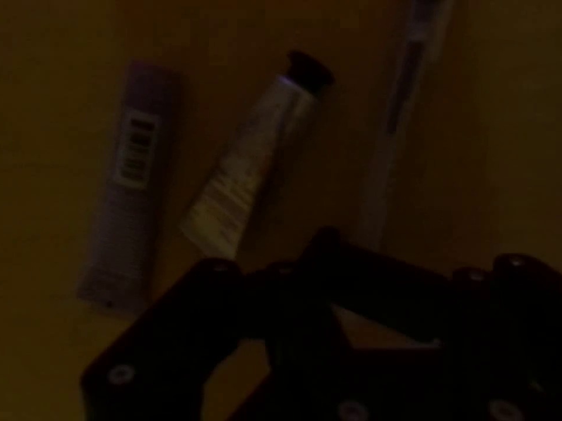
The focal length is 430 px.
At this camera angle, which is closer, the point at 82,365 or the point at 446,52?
the point at 446,52

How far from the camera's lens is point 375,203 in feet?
0.530

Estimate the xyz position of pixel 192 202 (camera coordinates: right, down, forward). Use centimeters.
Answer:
(-3.3, -0.3, 15.8)

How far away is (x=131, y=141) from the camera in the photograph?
0.142m

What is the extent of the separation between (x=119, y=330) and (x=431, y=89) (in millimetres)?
150

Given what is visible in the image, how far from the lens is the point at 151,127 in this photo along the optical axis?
0.143m

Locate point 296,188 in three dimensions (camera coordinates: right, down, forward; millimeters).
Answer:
(6, -8, 161)

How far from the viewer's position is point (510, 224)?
162mm

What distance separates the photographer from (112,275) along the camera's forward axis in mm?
159

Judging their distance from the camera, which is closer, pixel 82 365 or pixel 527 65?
pixel 527 65

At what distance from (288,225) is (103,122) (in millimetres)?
80

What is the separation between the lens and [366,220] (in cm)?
16.3

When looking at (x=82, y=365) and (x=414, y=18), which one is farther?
(x=82, y=365)

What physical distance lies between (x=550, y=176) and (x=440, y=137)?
0.041 meters

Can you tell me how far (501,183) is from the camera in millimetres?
160

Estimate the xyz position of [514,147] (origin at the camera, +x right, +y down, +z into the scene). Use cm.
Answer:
(8.2, -2.2, 15.8)

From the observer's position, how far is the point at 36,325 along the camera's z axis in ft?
0.563

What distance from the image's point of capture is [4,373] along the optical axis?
0.175 meters

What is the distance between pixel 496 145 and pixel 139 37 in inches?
5.24

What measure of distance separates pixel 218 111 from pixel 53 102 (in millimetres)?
63

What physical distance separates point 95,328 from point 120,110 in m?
0.090
